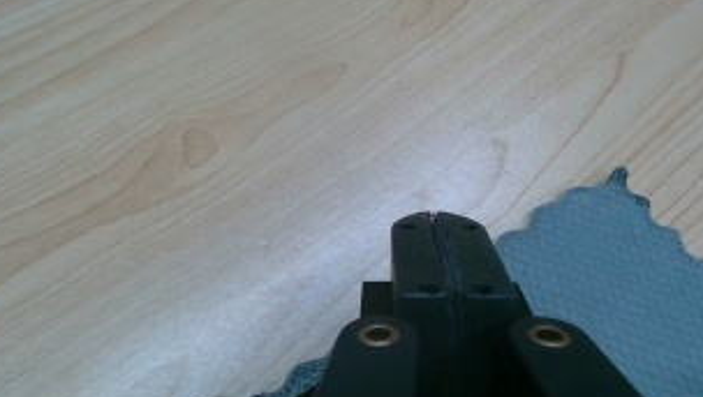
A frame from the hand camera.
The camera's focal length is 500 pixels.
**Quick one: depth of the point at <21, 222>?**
15.4 centimetres, roughly.

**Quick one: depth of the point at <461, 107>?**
17.2 centimetres, roughly.

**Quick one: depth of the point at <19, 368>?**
13.3 centimetres, roughly.

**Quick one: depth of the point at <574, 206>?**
15.1 centimetres, roughly.

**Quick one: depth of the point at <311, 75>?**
18.0 centimetres, roughly.

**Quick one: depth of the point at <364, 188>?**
15.7 centimetres, roughly.

